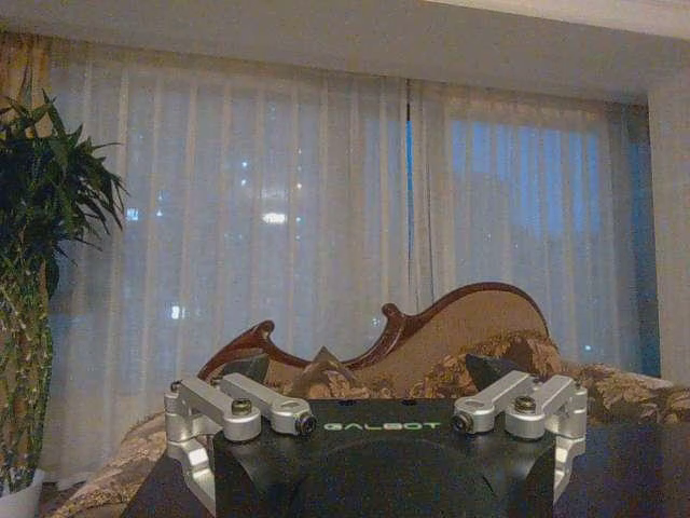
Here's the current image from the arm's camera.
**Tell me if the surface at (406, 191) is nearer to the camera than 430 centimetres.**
Yes.

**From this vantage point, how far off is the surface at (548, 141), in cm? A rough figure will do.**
Approximately 296 centimetres.

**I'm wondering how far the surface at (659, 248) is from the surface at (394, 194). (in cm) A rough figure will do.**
Approximately 156 centimetres.

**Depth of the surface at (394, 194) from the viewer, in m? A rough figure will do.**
Approximately 2.68 metres.

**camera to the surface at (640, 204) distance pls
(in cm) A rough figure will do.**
Approximately 302 centimetres.

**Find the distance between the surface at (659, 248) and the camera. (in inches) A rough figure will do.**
Approximately 95 inches.

